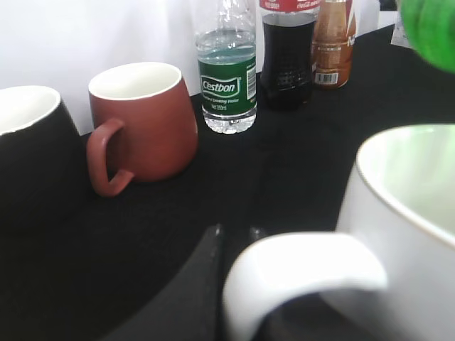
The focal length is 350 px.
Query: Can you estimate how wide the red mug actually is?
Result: Something like 9.2 centimeters.
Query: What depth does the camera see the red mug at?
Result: The red mug sits about 27.5 centimeters away.
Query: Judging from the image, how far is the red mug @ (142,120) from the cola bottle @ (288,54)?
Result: Around 19.0 centimeters.
